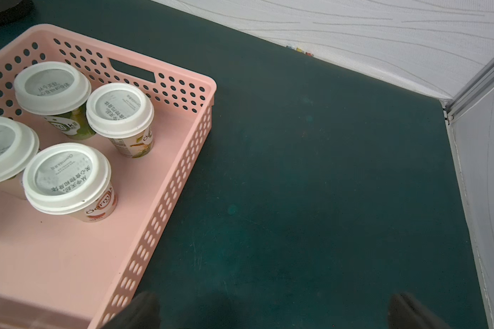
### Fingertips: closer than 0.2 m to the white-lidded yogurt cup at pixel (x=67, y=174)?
No.

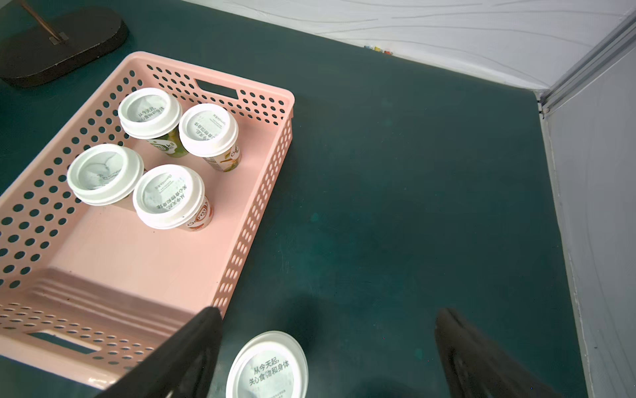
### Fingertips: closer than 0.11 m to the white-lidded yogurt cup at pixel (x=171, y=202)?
No.

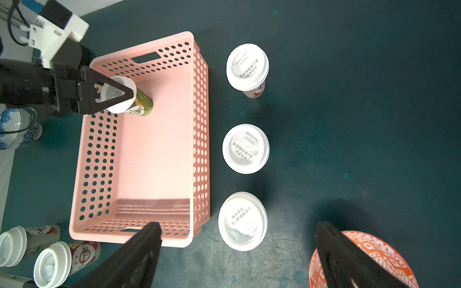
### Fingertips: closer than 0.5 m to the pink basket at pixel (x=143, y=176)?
Yes.

